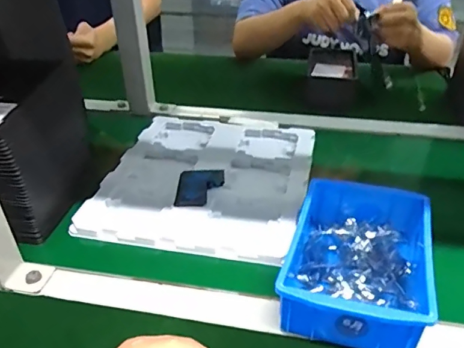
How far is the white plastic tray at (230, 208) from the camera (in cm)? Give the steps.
Endpoints: (78, 208), (292, 238)
Actual size ≈ 31.0 cm
Size in the image = √((292 - 78)² + (238 - 208)²) = 216 px
Focal length ≈ 450 px
Distance = focal length · actual size / size in the image = 450 · 31.0 / 216 = 64.6 cm
